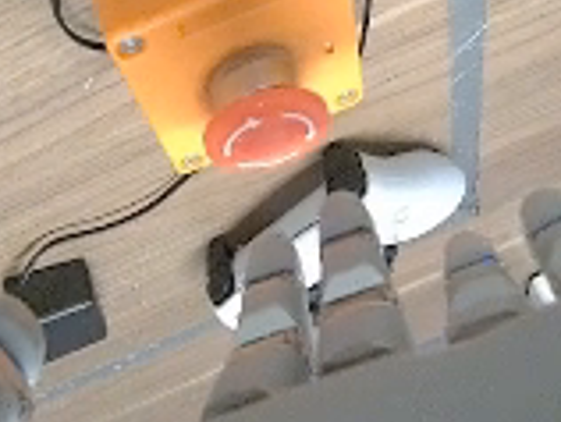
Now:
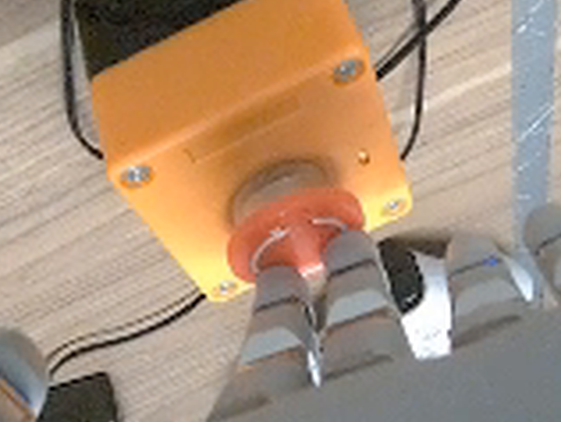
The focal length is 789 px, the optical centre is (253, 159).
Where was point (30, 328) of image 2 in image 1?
[15, 224]
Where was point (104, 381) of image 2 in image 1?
[81, 266]
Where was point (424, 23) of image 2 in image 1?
out of view
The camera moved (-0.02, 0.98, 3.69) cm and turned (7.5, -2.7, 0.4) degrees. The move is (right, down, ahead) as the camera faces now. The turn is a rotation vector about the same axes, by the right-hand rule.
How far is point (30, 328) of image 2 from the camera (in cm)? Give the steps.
Same point in image 1: (15, 224)
Lens distortion: small, but non-square pixels can throw off triangulation
Depth ≈ 33.9 cm
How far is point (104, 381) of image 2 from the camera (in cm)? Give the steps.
Same point in image 1: (81, 266)
Lens distortion: small, but non-square pixels can throw off triangulation
Depth ≈ 38.2 cm
